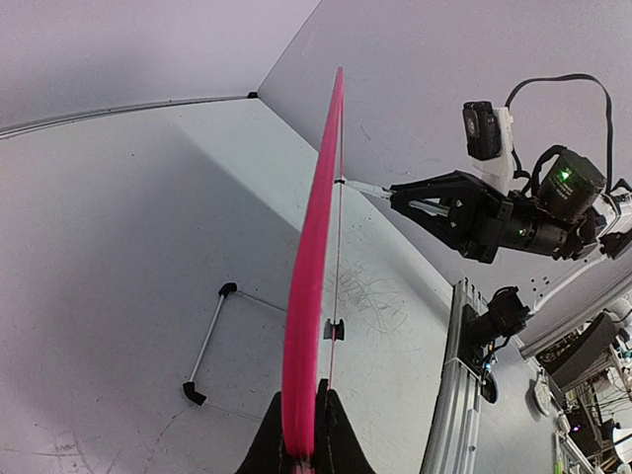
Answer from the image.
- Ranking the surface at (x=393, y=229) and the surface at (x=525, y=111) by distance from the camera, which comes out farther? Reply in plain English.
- Of the pair the surface at (x=393, y=229) and the surface at (x=525, y=111), the one farther out is the surface at (x=393, y=229).
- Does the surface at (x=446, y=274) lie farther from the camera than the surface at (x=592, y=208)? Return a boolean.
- true
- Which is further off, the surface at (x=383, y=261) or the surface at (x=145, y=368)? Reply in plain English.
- Of the surface at (x=383, y=261) and the surface at (x=145, y=368), the one farther from the camera is the surface at (x=383, y=261).
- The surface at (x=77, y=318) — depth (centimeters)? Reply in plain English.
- The camera is separated from the surface at (x=77, y=318) by 26.1 centimetres.
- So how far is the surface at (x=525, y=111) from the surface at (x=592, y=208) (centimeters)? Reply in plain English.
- As the crow flies, the surface at (x=525, y=111) to the surface at (x=592, y=208) is 42.9 centimetres.
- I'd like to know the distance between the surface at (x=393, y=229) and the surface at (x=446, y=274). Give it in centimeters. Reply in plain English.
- The straight-line distance between the surface at (x=393, y=229) and the surface at (x=446, y=274) is 19.1 centimetres.
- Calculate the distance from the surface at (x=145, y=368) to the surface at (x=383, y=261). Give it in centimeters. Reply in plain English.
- The distance of the surface at (x=145, y=368) from the surface at (x=383, y=261) is about 50.2 centimetres.
